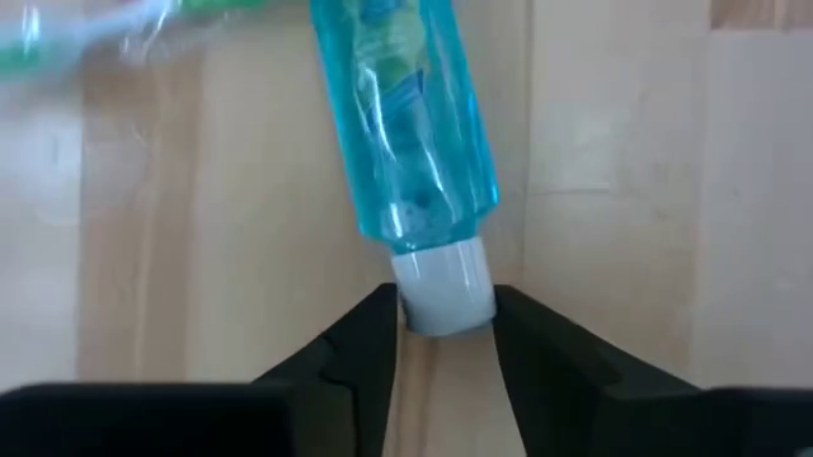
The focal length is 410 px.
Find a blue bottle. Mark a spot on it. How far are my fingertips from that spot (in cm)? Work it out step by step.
Where the fingertips would meet: at (445, 299), depth: about 10.9 cm
Blue bottle: at (419, 165), depth: about 9.1 cm
Forward = object depth - fingertip depth = 9.1 - 10.9 = -1.8 cm
Right of the fingertips: about -0.7 cm
Down from the fingertips: about -3.3 cm
Straight-line distance = sqrt(forward^2 + right^2 + down^2) = sqrt((-1.8)^2 + (-0.7)^2 + (-3.3)^2) = 3.8 cm
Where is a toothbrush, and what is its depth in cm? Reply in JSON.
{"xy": [38, 51], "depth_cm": 12.8}
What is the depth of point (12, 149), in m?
0.131
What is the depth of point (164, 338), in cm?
12.5
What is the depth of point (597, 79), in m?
0.107
